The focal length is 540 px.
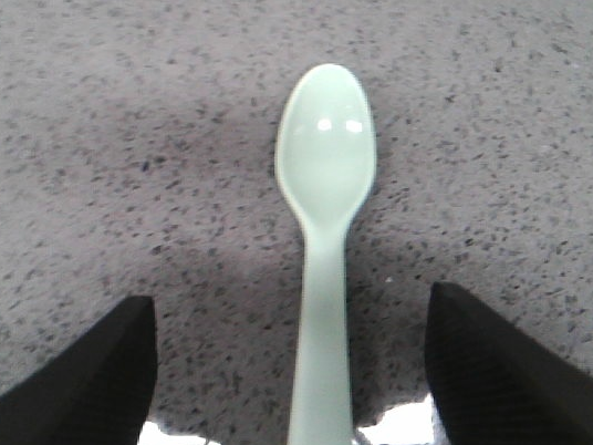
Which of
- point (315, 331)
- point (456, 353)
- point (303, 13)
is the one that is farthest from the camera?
point (303, 13)

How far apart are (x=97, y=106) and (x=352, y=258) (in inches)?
3.83

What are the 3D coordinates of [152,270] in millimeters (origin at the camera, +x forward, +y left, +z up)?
(173, 45, -15)

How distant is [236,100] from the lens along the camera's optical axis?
18.1 cm

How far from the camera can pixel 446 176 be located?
0.595 ft

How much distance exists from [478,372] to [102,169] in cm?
13.2

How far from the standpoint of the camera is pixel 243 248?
0.175m

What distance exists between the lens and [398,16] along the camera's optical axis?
18.8 cm

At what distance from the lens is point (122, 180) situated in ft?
0.577

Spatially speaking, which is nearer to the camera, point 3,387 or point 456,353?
point 456,353

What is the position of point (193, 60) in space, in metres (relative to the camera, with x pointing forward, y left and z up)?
(0.182, 0.035, 0.055)

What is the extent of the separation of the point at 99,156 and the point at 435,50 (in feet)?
0.391

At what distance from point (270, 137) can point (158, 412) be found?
91 mm

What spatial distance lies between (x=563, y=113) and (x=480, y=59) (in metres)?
0.033

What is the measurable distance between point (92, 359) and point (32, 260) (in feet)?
0.324

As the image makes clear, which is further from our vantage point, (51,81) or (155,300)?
(51,81)

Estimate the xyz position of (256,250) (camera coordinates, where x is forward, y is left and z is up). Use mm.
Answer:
(175, 13, -9)

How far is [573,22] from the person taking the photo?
0.192 metres

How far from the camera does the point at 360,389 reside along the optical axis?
0.171m

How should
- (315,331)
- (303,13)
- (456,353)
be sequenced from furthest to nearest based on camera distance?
(303,13) → (315,331) → (456,353)

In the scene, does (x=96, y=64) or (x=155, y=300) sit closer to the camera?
(x=155, y=300)

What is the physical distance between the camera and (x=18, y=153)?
0.576 feet

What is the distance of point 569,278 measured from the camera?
0.179m
